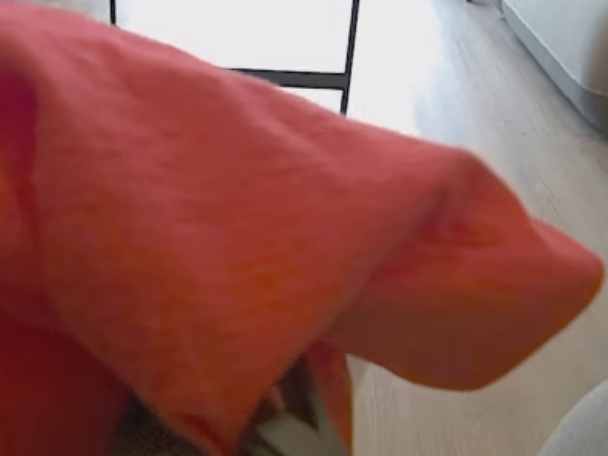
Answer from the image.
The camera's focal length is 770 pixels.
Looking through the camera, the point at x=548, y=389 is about 98.7 cm away.
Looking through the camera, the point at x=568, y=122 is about 184.7 cm away.
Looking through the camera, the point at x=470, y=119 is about 183.3 cm away.
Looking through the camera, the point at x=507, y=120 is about 184.8 cm away.
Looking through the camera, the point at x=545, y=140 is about 174.4 cm away.
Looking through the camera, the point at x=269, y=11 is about 267.8 cm away.
